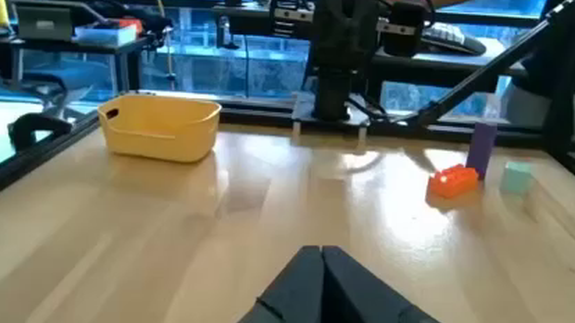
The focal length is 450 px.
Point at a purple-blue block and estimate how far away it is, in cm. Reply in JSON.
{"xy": [486, 131], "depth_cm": 59.0}
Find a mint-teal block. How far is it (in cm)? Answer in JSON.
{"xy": [517, 179], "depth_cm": 57.5}
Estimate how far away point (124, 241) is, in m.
0.429
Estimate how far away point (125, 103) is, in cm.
65.9
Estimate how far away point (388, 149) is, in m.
0.699
